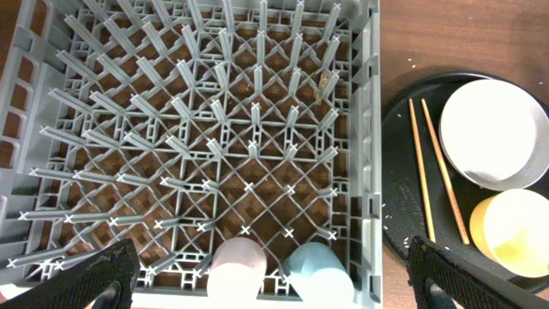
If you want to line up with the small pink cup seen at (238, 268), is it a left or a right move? Left.
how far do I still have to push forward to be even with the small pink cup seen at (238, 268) About 0.131 m.
